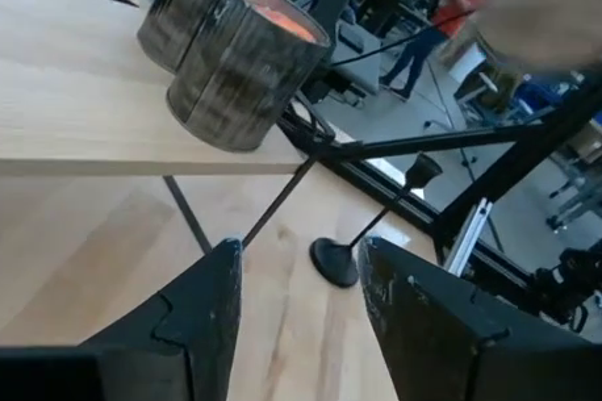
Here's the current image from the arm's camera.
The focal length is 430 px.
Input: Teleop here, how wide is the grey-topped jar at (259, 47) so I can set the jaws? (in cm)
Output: Roughly 6.9 cm.
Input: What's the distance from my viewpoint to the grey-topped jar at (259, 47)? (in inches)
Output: 9.4 in from the camera.
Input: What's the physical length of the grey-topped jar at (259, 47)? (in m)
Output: Estimated 0.110 m.
